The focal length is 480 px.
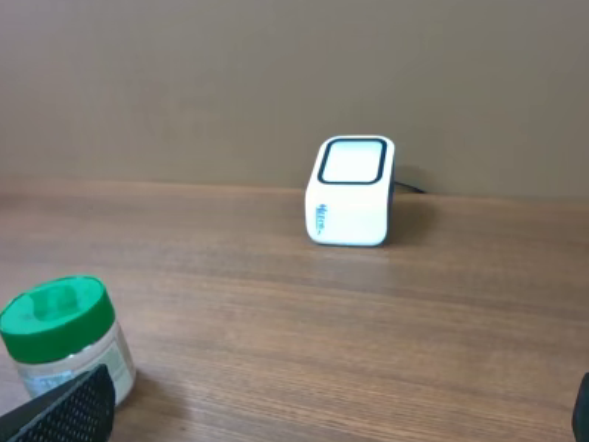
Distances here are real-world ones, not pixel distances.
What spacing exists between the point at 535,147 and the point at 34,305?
528mm

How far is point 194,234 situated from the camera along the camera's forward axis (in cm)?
59.5

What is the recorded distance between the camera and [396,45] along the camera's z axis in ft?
1.822

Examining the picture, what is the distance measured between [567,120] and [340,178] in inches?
10.73

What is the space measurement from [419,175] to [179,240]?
0.314 metres

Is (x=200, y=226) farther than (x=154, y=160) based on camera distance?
No

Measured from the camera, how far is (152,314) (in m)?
0.455

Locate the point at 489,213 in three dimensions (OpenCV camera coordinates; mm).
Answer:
(233, -9, 551)

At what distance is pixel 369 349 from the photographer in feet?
1.216

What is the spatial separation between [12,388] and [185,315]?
13.7cm

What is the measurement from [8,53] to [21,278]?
0.417 metres

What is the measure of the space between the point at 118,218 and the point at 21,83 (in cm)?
31.1

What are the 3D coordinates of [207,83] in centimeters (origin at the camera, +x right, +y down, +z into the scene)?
(-11.7, -18.8, 67.2)

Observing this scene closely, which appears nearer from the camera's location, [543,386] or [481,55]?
[543,386]

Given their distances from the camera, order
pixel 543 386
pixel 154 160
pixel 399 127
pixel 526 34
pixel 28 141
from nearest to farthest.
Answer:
pixel 543 386
pixel 526 34
pixel 399 127
pixel 154 160
pixel 28 141

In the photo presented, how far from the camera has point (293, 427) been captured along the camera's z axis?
314 mm

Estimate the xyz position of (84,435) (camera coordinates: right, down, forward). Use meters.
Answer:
(-0.037, 0.038, 0.089)

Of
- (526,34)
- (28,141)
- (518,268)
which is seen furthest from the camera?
(28,141)

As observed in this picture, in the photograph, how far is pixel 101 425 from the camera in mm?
96

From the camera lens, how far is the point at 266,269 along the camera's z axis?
501mm

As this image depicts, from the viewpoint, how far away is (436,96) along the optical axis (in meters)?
0.566

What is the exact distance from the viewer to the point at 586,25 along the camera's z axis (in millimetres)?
473

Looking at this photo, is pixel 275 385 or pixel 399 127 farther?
pixel 399 127
